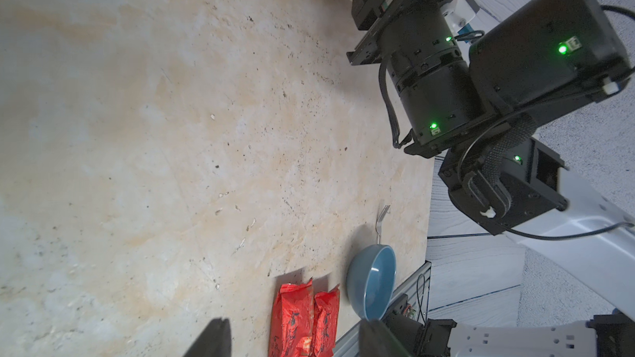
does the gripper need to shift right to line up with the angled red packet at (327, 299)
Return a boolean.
true
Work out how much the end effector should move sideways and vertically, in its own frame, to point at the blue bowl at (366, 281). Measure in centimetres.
right 11.4 centimetres, then down 20.9 centimetres
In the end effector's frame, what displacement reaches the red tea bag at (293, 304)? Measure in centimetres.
right 0.6 centimetres, then down 16.5 centimetres, then forward 14.2 centimetres
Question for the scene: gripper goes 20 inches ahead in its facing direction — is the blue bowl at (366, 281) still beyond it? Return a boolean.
false
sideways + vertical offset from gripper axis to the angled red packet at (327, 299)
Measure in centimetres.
right 5.2 centimetres, then down 20.0 centimetres
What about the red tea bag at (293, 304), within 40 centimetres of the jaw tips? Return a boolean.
true
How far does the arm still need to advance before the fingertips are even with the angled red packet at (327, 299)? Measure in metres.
roughly 0.177 metres
